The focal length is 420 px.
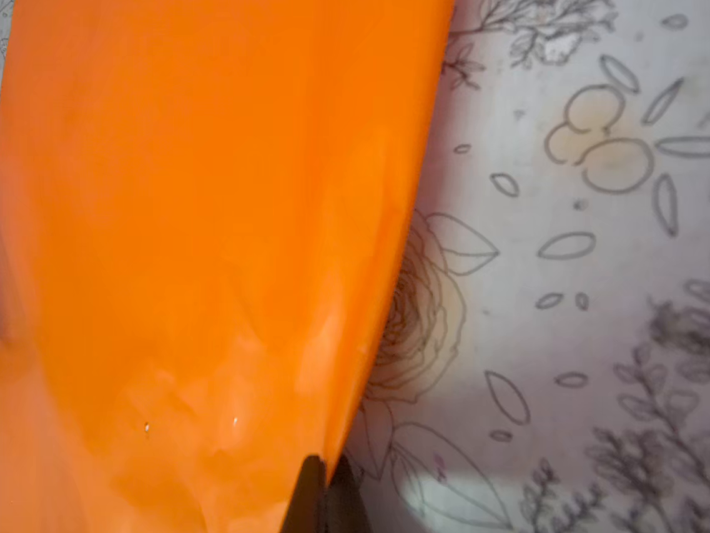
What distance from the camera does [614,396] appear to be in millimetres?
72

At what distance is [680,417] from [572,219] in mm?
32

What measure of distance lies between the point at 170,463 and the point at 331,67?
0.114m

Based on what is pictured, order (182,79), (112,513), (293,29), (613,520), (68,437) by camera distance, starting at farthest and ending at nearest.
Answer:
(68,437), (112,513), (182,79), (293,29), (613,520)

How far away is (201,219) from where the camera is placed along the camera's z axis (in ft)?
0.382

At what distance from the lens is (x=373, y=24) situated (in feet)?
0.289

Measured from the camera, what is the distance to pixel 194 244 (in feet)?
0.387

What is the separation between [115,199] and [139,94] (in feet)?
0.116

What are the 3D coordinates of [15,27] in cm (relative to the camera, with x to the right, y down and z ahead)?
(-19.3, -12.7, 21.8)

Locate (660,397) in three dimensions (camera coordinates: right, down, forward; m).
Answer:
(0.047, 0.019, 0.069)

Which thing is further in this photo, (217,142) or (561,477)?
(217,142)

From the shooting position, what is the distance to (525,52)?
0.259 feet

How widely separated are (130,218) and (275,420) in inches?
3.23

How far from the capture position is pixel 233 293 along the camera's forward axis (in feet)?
0.360

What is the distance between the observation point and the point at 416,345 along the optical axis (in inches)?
3.58

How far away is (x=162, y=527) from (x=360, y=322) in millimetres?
94

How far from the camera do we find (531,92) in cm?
7.9

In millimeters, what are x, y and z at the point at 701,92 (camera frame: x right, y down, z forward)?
(52, -25, 66)

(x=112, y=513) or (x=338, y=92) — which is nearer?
(x=338, y=92)

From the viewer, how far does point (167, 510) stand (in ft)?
0.417

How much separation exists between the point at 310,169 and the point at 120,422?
0.108m

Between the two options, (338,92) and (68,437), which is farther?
(68,437)

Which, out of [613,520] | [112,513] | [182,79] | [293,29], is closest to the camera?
[613,520]
